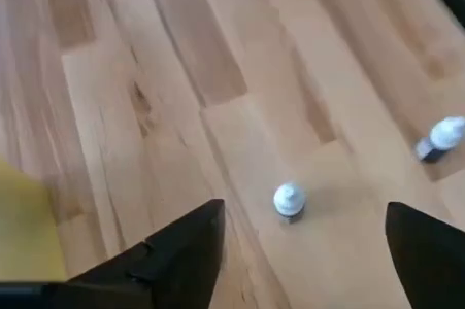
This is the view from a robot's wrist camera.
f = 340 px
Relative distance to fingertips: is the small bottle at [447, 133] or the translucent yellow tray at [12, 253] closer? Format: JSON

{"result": "small bottle"}

